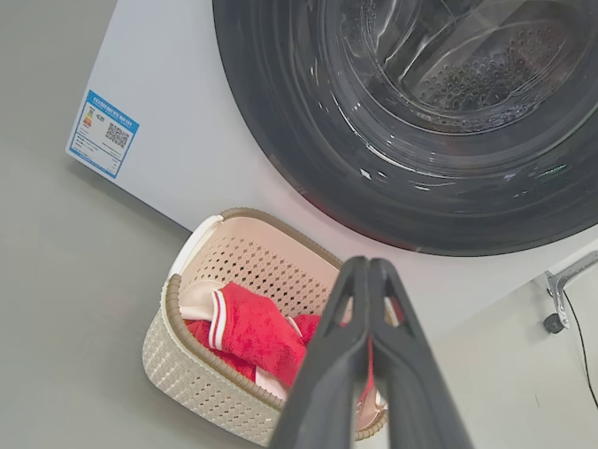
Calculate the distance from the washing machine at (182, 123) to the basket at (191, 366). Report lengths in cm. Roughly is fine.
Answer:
Best guess: 25cm.
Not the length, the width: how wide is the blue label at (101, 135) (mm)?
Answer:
I'd estimate 67mm.
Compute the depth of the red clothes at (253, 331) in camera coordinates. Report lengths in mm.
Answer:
The red clothes at (253, 331) sits about 446mm away.
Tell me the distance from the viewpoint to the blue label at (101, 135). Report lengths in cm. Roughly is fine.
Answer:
Maybe 50cm.
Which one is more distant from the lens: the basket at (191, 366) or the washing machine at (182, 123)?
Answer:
It would be the washing machine.
